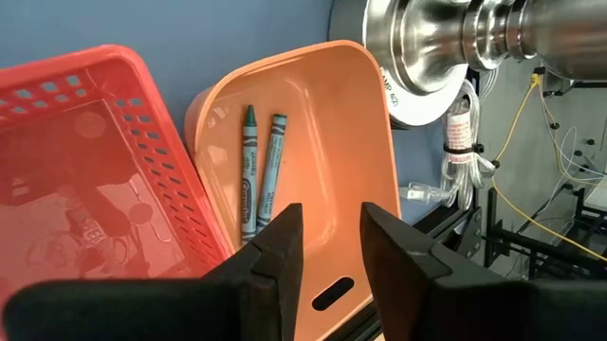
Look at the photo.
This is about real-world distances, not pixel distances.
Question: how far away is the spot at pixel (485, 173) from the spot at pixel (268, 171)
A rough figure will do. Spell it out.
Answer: Two hundred forty millimetres.

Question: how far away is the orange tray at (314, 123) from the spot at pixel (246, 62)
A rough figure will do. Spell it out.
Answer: Sixty millimetres.

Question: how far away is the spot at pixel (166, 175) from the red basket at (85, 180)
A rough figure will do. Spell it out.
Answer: Forty-four millimetres.

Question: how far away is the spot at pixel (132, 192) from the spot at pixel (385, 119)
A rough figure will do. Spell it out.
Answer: One hundred forty millimetres.

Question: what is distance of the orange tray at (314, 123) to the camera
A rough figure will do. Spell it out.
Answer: Two hundred twelve millimetres.

